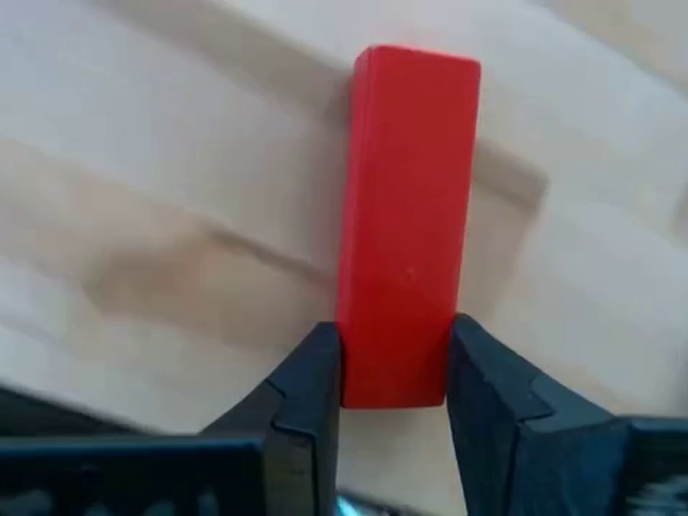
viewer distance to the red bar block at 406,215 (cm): 9.6
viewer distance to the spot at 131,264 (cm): 10.3
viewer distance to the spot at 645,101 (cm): 11.8
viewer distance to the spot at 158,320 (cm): 10.6
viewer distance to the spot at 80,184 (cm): 9.9
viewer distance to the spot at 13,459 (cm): 3.6
